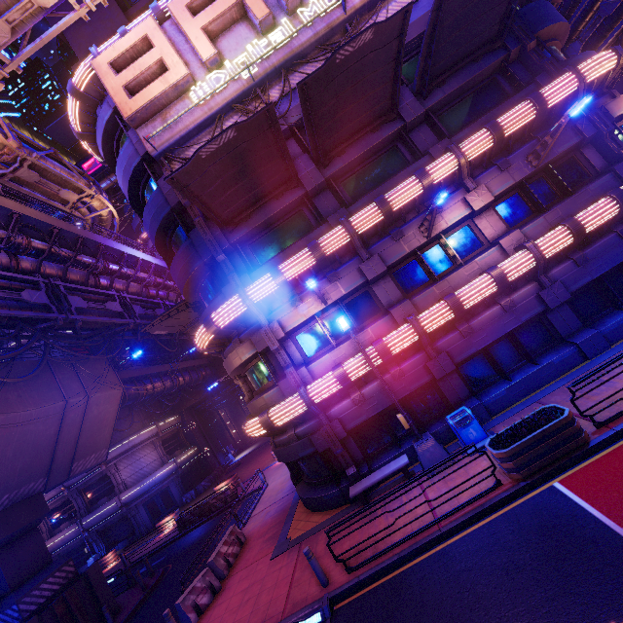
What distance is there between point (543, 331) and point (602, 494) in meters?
7.38

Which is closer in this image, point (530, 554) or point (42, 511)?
point (530, 554)

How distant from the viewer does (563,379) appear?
1133 centimetres

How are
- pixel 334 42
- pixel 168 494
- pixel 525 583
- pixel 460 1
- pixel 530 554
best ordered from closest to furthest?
1. pixel 525 583
2. pixel 530 554
3. pixel 460 1
4. pixel 334 42
5. pixel 168 494

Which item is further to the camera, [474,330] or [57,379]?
[57,379]

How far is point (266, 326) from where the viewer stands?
42.6 ft

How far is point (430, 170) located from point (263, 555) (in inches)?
654

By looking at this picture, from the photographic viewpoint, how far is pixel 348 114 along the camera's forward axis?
39.5ft

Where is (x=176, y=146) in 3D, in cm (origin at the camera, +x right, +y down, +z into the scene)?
(-600, -734, 1385)

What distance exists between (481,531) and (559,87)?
15261 mm

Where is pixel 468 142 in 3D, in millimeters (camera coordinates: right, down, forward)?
(6040, -6489, 11969)

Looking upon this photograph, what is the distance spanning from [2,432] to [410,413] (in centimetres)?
1818

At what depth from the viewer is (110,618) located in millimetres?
14570

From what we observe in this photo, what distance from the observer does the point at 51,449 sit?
1680cm

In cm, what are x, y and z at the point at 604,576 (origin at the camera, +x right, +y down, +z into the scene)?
(490, 443, 520)

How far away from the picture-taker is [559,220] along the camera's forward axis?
39.7 ft

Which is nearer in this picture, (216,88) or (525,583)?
(525,583)

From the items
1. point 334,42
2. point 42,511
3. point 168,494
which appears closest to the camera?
point 334,42

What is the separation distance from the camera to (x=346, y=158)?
13.4 meters

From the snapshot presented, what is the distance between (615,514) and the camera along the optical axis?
19.8 feet

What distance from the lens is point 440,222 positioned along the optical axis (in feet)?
41.6

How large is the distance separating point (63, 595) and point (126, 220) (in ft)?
178

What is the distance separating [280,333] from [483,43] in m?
14.5
